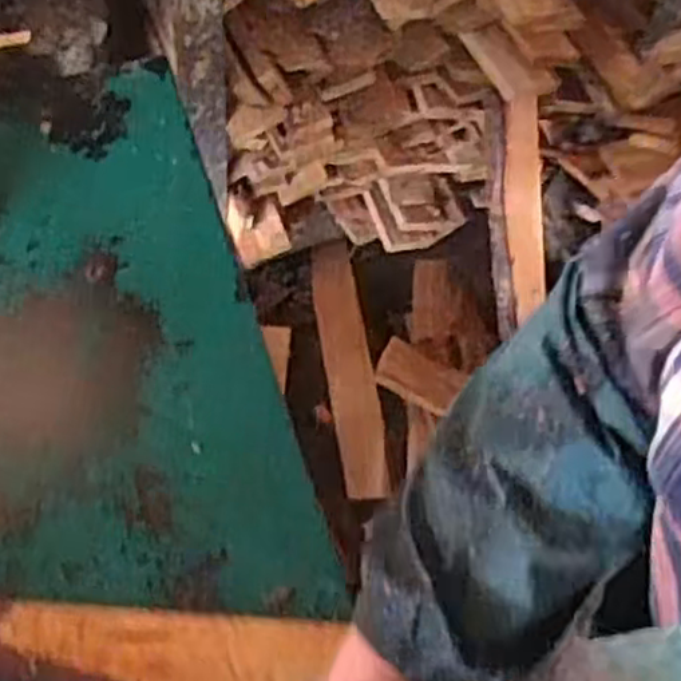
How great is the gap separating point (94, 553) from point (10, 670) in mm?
88

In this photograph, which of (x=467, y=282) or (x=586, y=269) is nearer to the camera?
(x=586, y=269)

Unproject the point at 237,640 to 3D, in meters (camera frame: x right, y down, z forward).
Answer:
(-0.066, 0.182, 0.577)

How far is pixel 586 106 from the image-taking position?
1.33 meters

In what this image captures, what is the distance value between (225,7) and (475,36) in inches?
14.19

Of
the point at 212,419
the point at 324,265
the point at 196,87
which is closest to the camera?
the point at 212,419

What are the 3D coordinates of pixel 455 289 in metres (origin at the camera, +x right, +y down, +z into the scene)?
(0.188, -0.091, 1.596)

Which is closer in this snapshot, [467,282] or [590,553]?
[590,553]

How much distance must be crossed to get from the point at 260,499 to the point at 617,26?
36.90 inches

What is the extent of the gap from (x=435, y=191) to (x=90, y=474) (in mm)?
887

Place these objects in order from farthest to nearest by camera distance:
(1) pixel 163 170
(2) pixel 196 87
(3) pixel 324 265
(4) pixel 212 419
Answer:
(3) pixel 324 265 → (2) pixel 196 87 → (1) pixel 163 170 → (4) pixel 212 419

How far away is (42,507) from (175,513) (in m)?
0.09

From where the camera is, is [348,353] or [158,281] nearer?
[158,281]

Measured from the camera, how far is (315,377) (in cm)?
150.6

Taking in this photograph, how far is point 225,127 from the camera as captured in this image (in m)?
1.13

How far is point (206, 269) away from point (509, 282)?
2.463 feet

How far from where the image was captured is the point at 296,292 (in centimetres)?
161.7

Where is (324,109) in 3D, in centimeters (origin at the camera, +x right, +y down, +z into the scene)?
(-2.4, -30.7, 119.4)

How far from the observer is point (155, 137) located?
2.496 ft

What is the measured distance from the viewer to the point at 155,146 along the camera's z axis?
755 millimetres

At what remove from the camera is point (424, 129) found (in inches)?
51.94

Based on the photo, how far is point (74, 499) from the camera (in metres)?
0.62

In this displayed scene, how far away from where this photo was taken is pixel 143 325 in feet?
2.24
